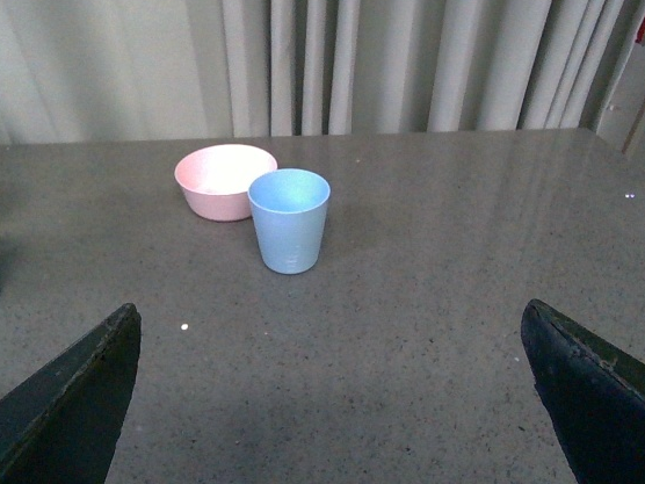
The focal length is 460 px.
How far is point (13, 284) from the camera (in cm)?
43.9
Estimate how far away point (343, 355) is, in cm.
36.5
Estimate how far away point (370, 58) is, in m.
0.664
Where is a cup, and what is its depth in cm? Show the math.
Pixel: (289, 199)
Edge pixels: (289, 168), (289, 273)
Span in pixels = 273 - 168 = 105 px
Actual span: about 10.2 cm
Distance from the camera = focal length * actual span / span in pixels = 460 * 10.2 / 105 = 44.7 cm
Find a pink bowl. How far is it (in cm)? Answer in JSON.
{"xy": [215, 177], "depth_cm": 58.2}
